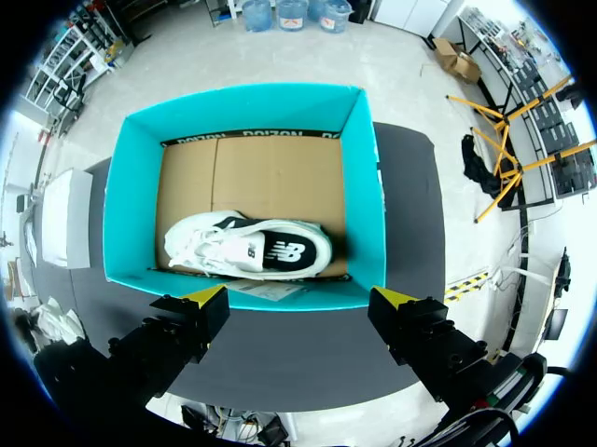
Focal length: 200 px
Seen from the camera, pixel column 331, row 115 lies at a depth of 30.5 cm.
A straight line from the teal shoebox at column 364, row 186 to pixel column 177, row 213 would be 35.0 cm long.
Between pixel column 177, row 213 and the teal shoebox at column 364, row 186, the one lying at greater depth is pixel column 177, row 213.
